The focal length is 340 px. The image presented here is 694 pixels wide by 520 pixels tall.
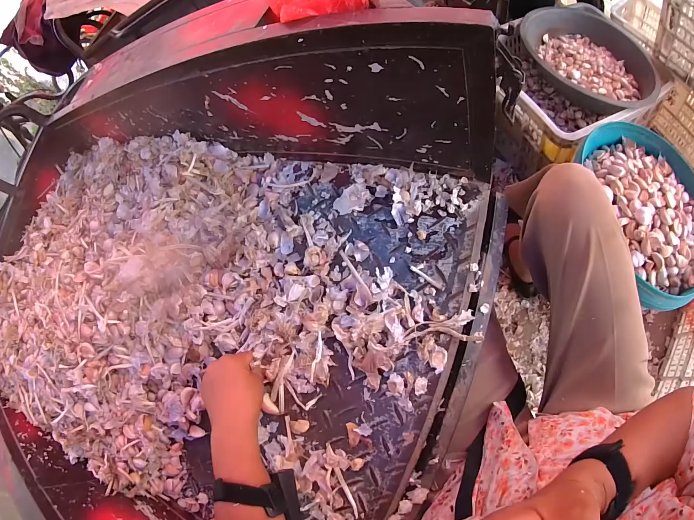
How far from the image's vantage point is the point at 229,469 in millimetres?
271

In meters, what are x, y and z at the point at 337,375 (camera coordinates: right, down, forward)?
(-0.009, 0.141, 0.400)

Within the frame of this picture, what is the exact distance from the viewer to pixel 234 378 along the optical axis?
1.096ft

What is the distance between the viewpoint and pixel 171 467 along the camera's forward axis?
420 mm

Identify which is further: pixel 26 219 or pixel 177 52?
pixel 26 219

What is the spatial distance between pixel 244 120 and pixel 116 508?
599 mm

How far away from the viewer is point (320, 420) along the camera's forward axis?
1.285ft

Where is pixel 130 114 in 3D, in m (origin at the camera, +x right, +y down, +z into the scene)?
(-0.345, -0.248, 0.436)

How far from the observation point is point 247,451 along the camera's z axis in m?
0.287

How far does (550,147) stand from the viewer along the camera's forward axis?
592 mm

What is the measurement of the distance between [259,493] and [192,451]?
0.243 m

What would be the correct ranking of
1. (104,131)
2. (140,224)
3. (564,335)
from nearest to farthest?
(564,335) → (140,224) → (104,131)

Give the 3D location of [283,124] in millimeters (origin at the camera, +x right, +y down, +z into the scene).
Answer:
(-76, -172, 398)

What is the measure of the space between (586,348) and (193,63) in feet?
1.796

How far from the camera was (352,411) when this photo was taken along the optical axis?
381mm

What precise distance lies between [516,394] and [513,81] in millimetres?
413

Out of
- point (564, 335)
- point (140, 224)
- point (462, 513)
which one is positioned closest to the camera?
point (462, 513)

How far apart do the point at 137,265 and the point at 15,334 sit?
0.352 m

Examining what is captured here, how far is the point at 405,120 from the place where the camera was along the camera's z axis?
329 mm

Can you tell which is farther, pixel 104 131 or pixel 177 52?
pixel 104 131

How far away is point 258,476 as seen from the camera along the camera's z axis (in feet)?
0.918

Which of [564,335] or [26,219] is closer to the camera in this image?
[564,335]

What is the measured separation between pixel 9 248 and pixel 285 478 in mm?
777
